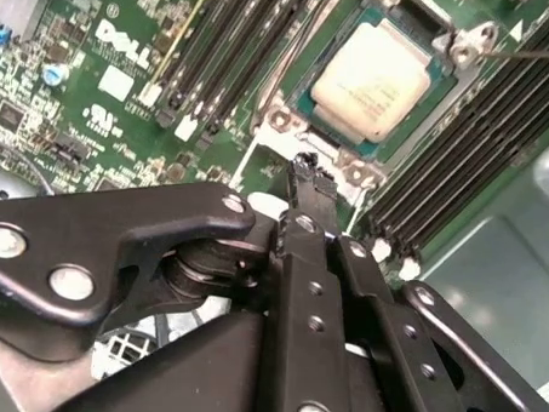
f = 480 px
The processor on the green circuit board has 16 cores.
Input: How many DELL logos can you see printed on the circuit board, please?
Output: There is one DELL logo.
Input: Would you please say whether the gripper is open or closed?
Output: The gripper is closed.
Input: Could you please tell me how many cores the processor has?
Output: The processor has 16 cores.
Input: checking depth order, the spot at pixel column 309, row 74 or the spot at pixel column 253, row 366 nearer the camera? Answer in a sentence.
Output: Comparing the spot at pixel column 309, row 74 with the spot at pixel column 253, row 366, the nearer to the camera is the spot at pixel column 253, row 366.
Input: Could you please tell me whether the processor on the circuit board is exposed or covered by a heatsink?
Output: The processor is exposed, with no heatsink on it.
